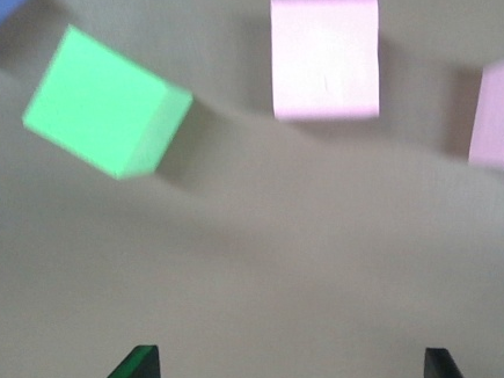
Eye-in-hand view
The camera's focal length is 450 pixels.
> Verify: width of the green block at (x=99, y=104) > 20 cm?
no
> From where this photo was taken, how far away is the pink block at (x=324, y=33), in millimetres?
246 mm from the camera.
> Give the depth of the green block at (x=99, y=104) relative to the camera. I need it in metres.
0.248 m from the camera.
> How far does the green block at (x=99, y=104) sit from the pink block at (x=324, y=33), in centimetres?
Close to 13.1 cm.
